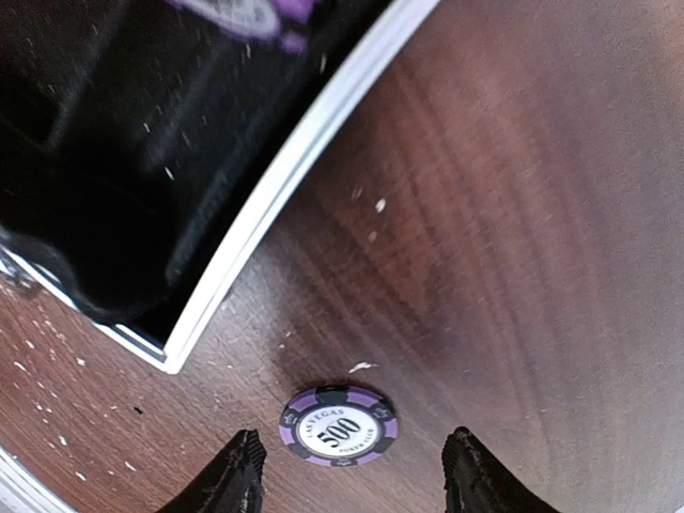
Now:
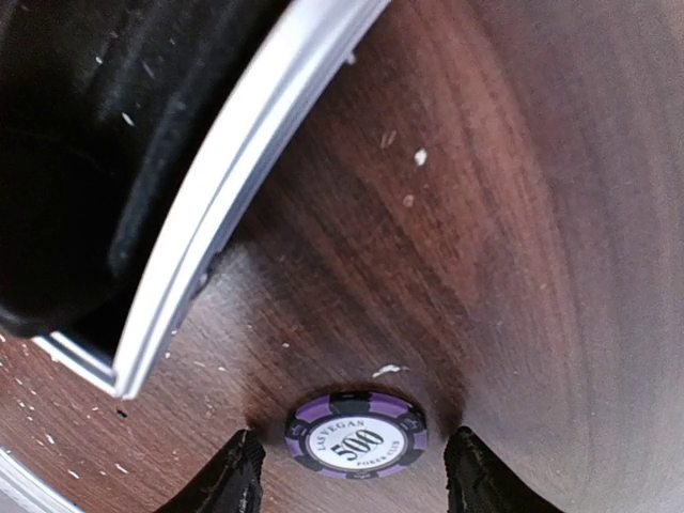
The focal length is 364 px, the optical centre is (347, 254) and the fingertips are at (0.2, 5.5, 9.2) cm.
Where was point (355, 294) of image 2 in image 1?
[334, 305]
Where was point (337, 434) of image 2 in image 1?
[322, 422]
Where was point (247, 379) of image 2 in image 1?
[250, 375]
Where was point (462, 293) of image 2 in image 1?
[416, 305]
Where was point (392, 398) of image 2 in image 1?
[366, 390]
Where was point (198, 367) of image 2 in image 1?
[210, 365]
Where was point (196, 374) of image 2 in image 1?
[208, 372]
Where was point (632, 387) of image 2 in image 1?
[577, 387]
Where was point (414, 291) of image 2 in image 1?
[378, 303]
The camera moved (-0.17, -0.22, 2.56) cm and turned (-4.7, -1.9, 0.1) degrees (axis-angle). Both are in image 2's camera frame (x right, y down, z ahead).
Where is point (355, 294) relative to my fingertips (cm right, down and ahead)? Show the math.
Match in image 1: (334, 305)
Lens distortion: small
With the camera's turn undone = (334, 305) rotated by (4.7, 1.9, -0.1) degrees = (346, 275)
Parallax in y = 275 - 294 = -19 px
Pixels from centre = 275 - 254 = 21 px
Depth = (focal length * move down - pixels from centre * move ahead) / parallax = (364 * (-0.22) - 21 * 2.56) / (-19) = (-80.08 - 53.76) / (-19) = -133.84 / (-19) = 7.0 cm
Right of the camera = (x - centre x) * depth / focal length = (355 - 347) * 7.0 / 364 = 0.2 cm
Down from the camera = (y - centre y) * depth / focal length = (294 - 254) * 7.0 / 364 = 0.8 cm
Offset = (right, down, depth) - fingertips = (0.2, 0.8, 7.0) - (0.2, 5.5, 9.2) = (0.0, -4.7, -2.2) cm
Between the fingers? no
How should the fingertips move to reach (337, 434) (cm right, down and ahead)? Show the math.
Match in image 1: (322, 422)
Lens distortion: large, but it mostly cancels out here
With the camera's turn undone = (322, 422) rotated by (4.7, 1.9, -0.1) degrees = (335, 387)
Parallax in y = 387 - 434 = -47 px
Pixels from centre = 387 - 254 = 133 px
Depth = (focal length * move down - pixels from centre * move ahead) / parallax = (364 * (-0.22) - 133 * 2.56) / (-47) = (-80.08 - 340.48) / (-47) = -420.56 / (-47) = 8.9 cm
Right of the camera ≈ -0.3 cm
Down from the camera ≈ 4.8 cm
Offset = (right, down, depth) - fingertips = (-0.3, 4.8, 8.9) - (0.2, 5.5, 9.2) = (-0.5, -0.7, -0.3) cm
Between the fingers? yes
